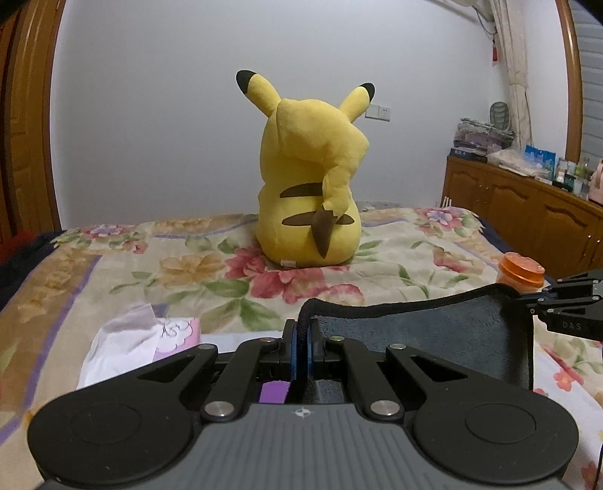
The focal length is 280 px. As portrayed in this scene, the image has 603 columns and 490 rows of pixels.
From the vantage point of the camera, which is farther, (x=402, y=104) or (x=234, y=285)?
(x=402, y=104)

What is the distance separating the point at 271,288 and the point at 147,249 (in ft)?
1.151

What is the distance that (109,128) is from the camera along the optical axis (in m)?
1.130

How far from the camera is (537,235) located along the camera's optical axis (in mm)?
1074

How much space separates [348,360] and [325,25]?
174.5cm

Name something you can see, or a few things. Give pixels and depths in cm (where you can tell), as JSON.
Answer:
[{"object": "grey towel", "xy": [433, 332]}, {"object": "floral blanket", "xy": [211, 271], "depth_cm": 56.3}, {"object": "floral bedspread", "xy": [234, 279], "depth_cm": 53.2}, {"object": "yellow plush toy", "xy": [309, 181], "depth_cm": 55.1}, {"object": "wooden cabinet", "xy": [528, 211], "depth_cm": 111.9}]

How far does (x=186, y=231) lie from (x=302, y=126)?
44.2 cm

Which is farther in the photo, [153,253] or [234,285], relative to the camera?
[153,253]

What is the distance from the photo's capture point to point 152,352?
234 mm

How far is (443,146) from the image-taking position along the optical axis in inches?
65.14

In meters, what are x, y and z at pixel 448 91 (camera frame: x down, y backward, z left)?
(-1.166, -1.474, -0.977)

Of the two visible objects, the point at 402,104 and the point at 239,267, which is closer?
the point at 239,267

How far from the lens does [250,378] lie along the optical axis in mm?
74

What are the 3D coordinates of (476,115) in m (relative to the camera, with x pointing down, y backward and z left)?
(-1.083, -1.578, -1.261)

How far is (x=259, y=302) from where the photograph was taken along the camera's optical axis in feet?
1.571

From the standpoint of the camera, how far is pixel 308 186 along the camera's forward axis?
555 mm

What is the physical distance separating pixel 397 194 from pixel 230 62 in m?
1.312

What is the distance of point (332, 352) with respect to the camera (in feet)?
0.342
